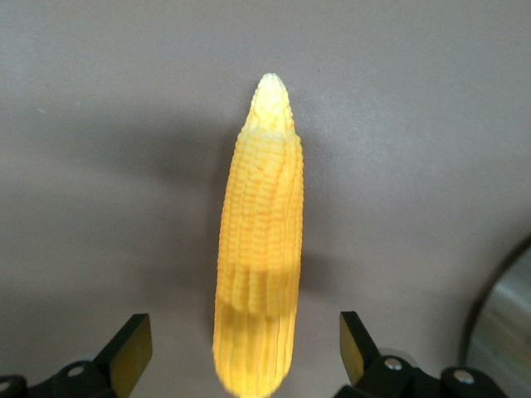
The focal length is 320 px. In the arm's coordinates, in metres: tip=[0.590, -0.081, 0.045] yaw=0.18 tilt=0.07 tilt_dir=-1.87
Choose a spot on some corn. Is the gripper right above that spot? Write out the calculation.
Corn: at (260, 234)
Where the gripper would land: (246, 316)
Error right in the picture ≈ 0.008 m
Error up in the picture ≈ 0.043 m
Picture right, in the arm's axes = (cos(yaw), sin(yaw)) = (cos(0.18), sin(0.18)) = (0.984, 0.179)
Picture up, in the arm's axes = (-sin(yaw), cos(yaw)) = (-0.179, 0.984)
Move = error right × picture right + error up × picture up = 0.008 × (0.984, 0.179) + 0.043 × (-0.179, 0.984) = (0.000, 0.044) m
New position = tip + move = (0.590, -0.081) + (0.000, 0.044) = (0.590, -0.037) m
Length of the move = √(0.000² + 0.044²) = 0.044 m
Lined up (within 0.02 m)? 0.044 ≥ 0.02, so no
